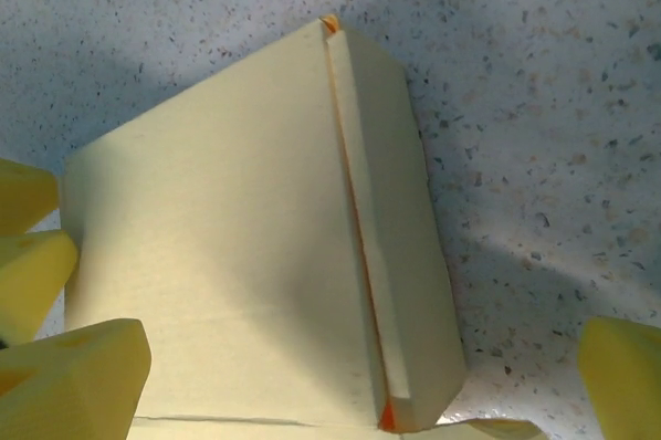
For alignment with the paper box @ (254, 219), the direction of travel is left.
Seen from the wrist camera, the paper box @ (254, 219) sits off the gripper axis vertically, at 0.9 cm up.
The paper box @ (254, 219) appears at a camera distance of 12.0 cm.
